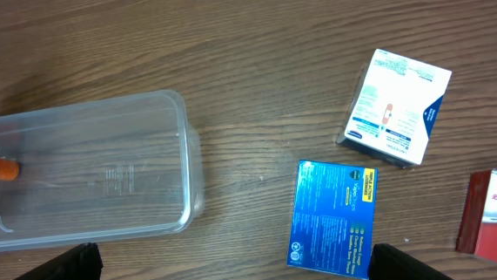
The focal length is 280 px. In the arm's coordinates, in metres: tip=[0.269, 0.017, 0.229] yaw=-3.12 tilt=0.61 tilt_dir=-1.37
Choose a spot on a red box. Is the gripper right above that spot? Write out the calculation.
Red box: pixel (486, 229)
Going straight down, the gripper lands at: (257, 220)
Offset right in the image ≈ 0.221 m
Offset up in the image ≈ -0.005 m
Image right, in the arm's axes = (cos(yaw), sin(yaw)) = (cos(-3.12), sin(-3.12)) = (-1.000, -0.022)
Image up, in the arm's axes = (-sin(yaw), cos(yaw)) = (0.022, -1.000)
Move = offset right × image right + offset up × image up = 0.221 × (-1.000, -0.022) + (-0.005) × (0.022, -1.000) = (-0.221, 0.000) m
Target = tip + move = (0.269, 0.017) + (-0.221, 0.000) = (0.048, 0.017) m
Length of the move = √((-0.221)² + 0.000²) = 0.221 m
Lined up (within 0.02 m)? 0.221 ≥ 0.02, so no
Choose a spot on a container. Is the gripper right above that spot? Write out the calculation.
Container: pixel (108, 186)
Going straight down, the gripper lands at: (257, 220)
Offset right in the image ≈ -0.192 m
Offset up in the image ≈ 0.040 m
Image right, in the arm's axes = (cos(yaw), sin(yaw)) = (cos(-3.12), sin(-3.12)) = (-1.000, -0.022)
Image up, in the arm's axes = (-sin(yaw), cos(yaw)) = (0.022, -1.000)
Move = offset right × image right + offset up × image up = -0.192 × (-1.000, -0.022) + 0.040 × (0.022, -1.000) = (0.193, -0.036) m
Target = tip + move = (0.269, 0.017) + (0.193, -0.036) = (0.462, -0.019) m
Length of the move = √(0.193² + (-0.036)²) = 0.196 m
Lined up (within 0.02 m)? 0.196 ≥ 0.02, so no
